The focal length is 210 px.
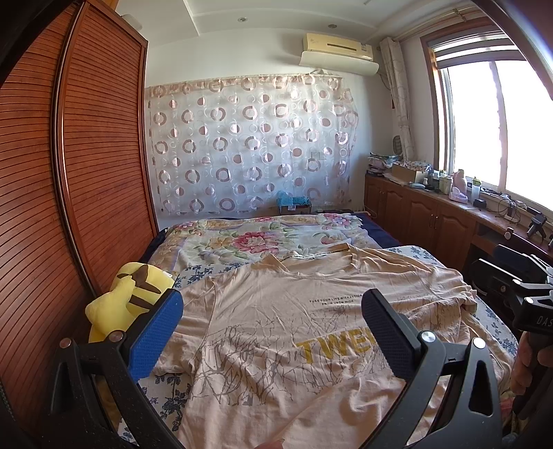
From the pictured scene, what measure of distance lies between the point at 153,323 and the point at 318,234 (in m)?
1.263

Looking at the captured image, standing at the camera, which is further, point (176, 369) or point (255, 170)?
point (255, 170)

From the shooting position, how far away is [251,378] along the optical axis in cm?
22.8

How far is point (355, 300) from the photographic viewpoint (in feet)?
1.178

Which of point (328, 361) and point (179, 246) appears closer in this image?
point (328, 361)

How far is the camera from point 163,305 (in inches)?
3.39

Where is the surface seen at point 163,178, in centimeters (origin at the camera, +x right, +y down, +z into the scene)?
(-110.1, -54.4, 194.6)

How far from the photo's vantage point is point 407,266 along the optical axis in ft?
1.353

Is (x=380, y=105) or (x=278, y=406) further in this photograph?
(x=380, y=105)

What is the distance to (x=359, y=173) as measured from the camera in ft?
7.099

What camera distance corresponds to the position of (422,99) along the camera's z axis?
55.55 inches

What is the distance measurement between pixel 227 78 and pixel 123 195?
1580 mm

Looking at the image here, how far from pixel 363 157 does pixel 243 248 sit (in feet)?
5.747

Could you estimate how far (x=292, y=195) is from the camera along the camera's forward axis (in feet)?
7.160

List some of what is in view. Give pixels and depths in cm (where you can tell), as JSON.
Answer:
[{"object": "slatted wooden wardrobe", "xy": [86, 173]}, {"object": "peach T-shirt", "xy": [277, 328], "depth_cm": 31.4}, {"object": "floral quilt", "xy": [259, 238], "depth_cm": 127.6}, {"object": "yellow plush toy", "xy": [131, 297], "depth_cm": 47.0}]

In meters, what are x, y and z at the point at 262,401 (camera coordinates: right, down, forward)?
(-0.011, 0.205, 0.199)

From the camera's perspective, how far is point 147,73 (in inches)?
58.95

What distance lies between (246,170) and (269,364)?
196.9 cm
